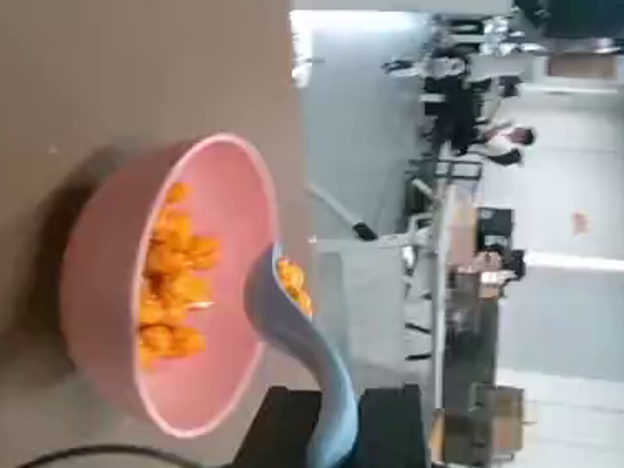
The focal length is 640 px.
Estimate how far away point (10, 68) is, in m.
0.233
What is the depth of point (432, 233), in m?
2.491
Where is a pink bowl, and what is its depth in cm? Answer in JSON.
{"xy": [185, 395], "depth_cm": 30.2}
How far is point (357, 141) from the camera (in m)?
4.552
